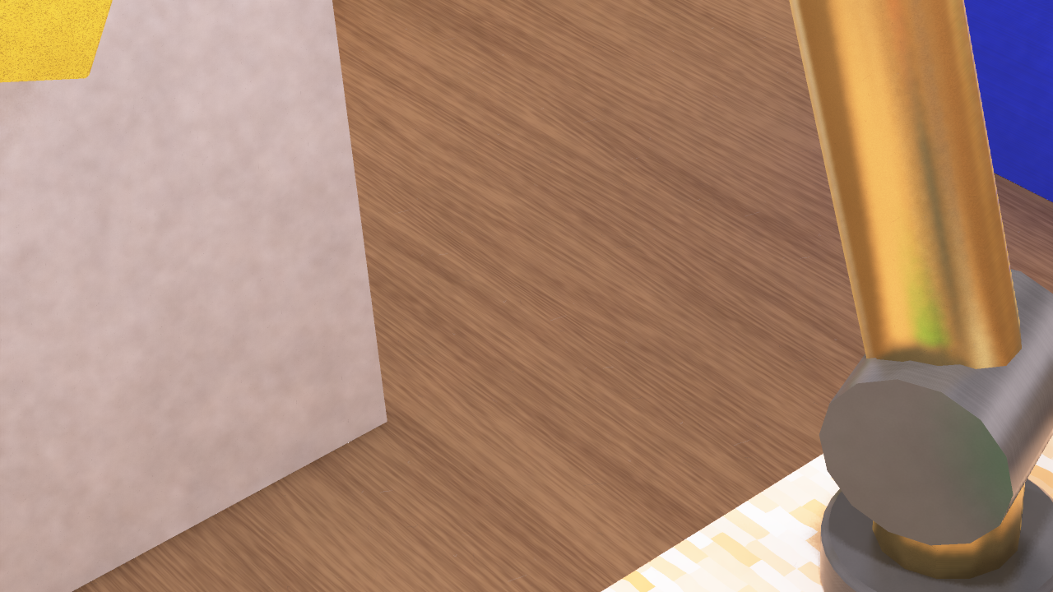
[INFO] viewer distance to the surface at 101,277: 2.3 meters
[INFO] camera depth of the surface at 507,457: 2.6 meters
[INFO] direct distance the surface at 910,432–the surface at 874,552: 0.1 meters
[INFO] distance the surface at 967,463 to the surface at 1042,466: 0.2 meters
